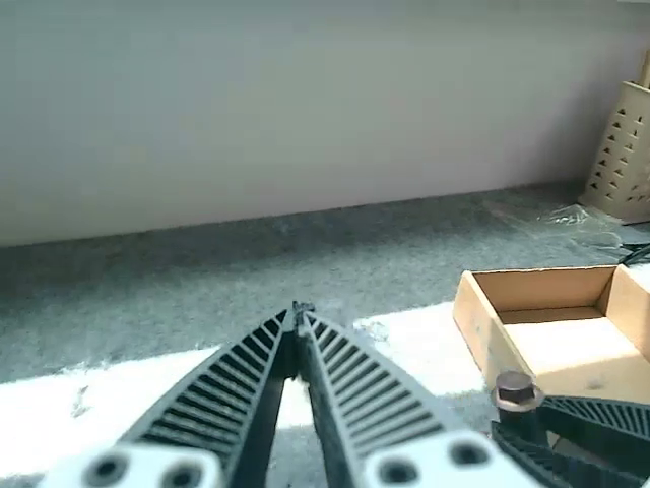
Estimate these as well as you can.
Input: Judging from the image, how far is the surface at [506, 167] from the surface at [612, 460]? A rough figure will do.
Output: About 487 millimetres.
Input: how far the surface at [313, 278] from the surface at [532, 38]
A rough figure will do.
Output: About 367 millimetres.
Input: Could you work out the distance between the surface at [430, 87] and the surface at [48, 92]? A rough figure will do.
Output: About 379 millimetres.
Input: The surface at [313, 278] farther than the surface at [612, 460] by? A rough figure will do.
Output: About 271 millimetres.
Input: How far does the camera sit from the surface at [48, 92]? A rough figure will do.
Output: About 404 millimetres.
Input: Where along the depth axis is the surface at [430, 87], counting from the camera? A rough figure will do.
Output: About 513 millimetres.
